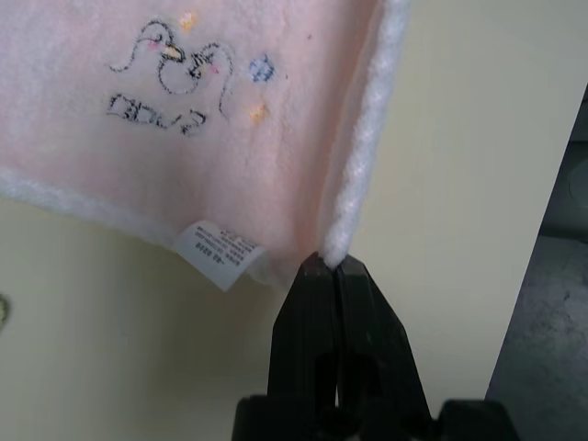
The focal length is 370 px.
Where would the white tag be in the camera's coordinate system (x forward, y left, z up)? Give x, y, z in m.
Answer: (0.160, 0.031, -0.014)
